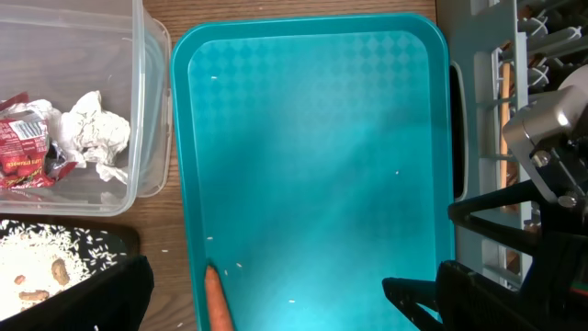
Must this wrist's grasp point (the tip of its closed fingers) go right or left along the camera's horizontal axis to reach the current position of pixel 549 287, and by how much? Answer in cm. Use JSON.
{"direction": "right", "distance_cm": 10.7}

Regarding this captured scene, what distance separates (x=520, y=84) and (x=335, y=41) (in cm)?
18.2

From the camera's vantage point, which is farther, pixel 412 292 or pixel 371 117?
pixel 371 117

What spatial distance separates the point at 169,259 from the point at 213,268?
54 millimetres

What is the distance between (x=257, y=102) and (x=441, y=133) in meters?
0.215

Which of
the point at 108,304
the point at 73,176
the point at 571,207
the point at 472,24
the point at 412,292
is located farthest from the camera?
the point at 73,176

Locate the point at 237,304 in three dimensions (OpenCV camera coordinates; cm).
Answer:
(-6.8, 16.2, 34.7)

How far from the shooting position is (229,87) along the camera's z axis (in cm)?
33.0

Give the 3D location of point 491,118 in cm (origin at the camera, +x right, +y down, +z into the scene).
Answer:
(19.2, -4.7, 29.1)

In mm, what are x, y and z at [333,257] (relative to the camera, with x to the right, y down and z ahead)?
(45, 108, 352)

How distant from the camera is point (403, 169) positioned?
0.350 metres

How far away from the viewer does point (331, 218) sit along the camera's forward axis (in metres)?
0.348

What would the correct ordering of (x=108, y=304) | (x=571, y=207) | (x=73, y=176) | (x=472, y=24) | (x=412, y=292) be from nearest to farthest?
(x=108, y=304) → (x=571, y=207) → (x=412, y=292) → (x=472, y=24) → (x=73, y=176)

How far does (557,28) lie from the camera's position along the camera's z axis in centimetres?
33.1

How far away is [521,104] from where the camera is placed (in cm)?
25.2

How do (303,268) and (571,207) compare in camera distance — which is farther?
(303,268)

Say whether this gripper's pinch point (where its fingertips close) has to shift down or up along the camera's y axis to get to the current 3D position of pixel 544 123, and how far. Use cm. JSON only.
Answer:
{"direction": "up", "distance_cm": 5.2}

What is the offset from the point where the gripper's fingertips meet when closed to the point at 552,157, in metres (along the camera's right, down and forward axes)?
(0.110, -0.037, 0.030)

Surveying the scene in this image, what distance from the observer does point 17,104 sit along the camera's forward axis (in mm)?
278

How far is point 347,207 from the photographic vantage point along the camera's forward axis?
0.349m

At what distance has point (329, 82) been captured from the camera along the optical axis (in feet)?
1.107

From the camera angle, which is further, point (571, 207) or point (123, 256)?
point (123, 256)

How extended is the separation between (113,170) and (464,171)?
1.186 feet

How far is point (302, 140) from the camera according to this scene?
1.115 ft

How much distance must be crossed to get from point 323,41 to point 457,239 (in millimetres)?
280

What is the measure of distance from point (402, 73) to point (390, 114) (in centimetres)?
5.0

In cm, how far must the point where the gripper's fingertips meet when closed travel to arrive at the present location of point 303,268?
26.9
